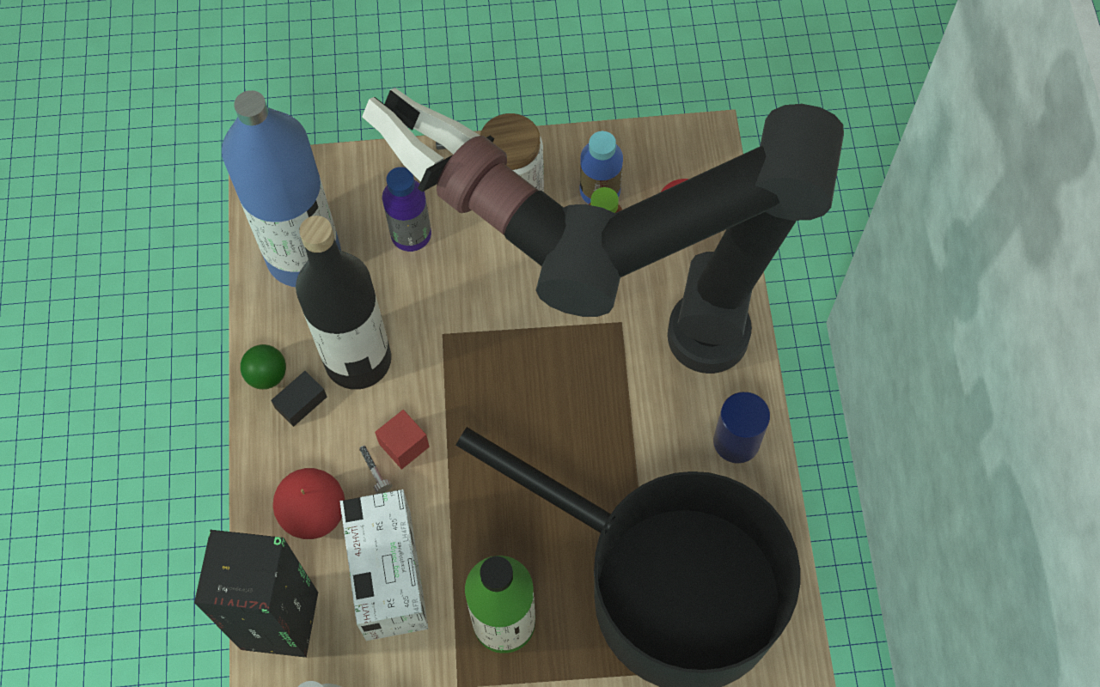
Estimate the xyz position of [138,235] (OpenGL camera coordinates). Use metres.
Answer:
(-0.708, 0.186, -2.443)

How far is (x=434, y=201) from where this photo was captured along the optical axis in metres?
1.675

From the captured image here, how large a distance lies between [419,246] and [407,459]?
0.264 meters

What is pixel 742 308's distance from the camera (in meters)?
1.481

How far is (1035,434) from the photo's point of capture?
1.466 m

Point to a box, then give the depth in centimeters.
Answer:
(257, 592), 127.7 centimeters

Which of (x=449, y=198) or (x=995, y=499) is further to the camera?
(x=995, y=499)

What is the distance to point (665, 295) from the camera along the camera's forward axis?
5.324 ft

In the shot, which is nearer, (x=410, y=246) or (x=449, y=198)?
(x=449, y=198)

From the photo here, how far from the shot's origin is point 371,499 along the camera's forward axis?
1446mm

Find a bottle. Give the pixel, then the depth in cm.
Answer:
(406, 210), 156.6 cm

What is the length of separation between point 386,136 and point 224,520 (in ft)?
3.669

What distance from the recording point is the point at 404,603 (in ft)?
4.600

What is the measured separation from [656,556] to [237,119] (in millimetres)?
619

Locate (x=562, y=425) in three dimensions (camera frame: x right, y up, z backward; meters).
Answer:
(0.014, -0.090, -1.558)

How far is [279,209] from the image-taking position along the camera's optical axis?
4.807ft

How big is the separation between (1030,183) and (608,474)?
0.529m

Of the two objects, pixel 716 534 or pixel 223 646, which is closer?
pixel 716 534

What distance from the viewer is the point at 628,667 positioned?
144.3 centimetres
